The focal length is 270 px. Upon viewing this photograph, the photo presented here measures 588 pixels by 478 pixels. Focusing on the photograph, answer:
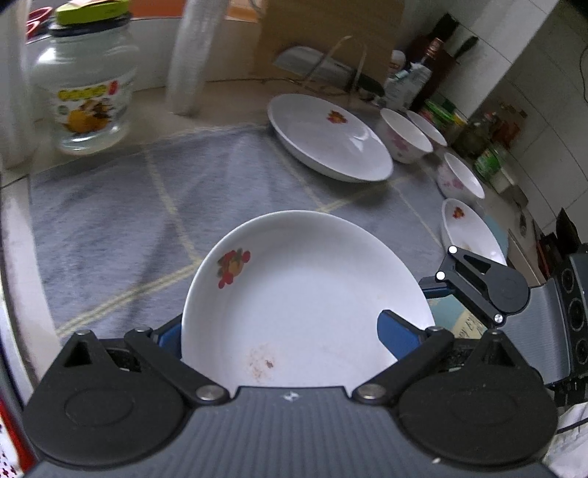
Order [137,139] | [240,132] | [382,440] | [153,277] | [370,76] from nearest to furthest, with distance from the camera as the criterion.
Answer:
[382,440] → [153,277] → [137,139] → [240,132] → [370,76]

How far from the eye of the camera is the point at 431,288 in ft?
0.653

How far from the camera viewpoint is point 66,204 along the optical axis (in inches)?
6.78

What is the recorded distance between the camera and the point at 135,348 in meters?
0.079

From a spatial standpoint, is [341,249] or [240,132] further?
[240,132]

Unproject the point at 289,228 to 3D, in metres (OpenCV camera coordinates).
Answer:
(-0.001, -0.012, 0.179)

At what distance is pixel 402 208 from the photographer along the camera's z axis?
361 mm

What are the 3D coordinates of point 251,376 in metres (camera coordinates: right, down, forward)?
(-0.023, 0.073, 0.141)

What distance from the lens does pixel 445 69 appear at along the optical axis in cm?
56.6

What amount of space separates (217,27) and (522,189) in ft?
4.054

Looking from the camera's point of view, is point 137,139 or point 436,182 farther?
point 436,182

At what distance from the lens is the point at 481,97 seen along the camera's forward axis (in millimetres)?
567

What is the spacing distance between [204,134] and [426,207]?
0.337 metres

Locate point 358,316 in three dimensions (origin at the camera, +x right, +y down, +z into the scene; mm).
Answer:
(48, 51, 192)

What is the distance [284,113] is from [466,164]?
24.38 inches

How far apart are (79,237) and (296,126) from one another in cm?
30.0

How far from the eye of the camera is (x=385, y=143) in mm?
412

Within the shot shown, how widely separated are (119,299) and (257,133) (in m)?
0.247

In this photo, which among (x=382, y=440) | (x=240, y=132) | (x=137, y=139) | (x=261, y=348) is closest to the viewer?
(x=382, y=440)

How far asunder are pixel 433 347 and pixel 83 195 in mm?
262

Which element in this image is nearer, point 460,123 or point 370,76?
point 370,76

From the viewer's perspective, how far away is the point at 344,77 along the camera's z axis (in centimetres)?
40.6

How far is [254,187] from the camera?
0.262 m
